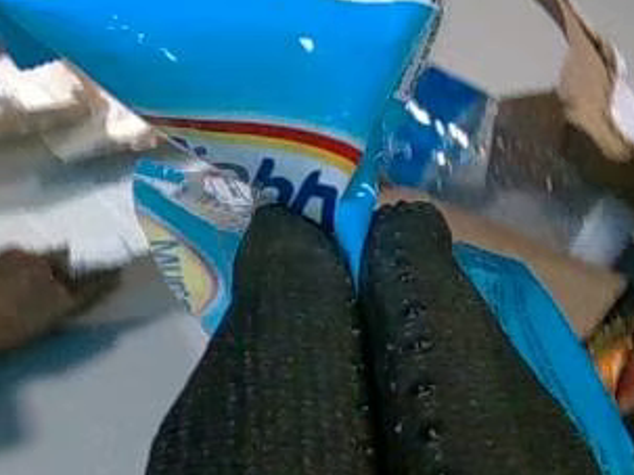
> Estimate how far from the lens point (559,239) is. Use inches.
~11 inches
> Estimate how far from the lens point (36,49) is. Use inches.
~4 inches
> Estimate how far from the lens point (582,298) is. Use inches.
~10 inches
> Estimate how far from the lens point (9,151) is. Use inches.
~10 inches
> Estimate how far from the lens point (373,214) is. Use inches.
~4 inches
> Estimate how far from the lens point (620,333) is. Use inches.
~9 inches
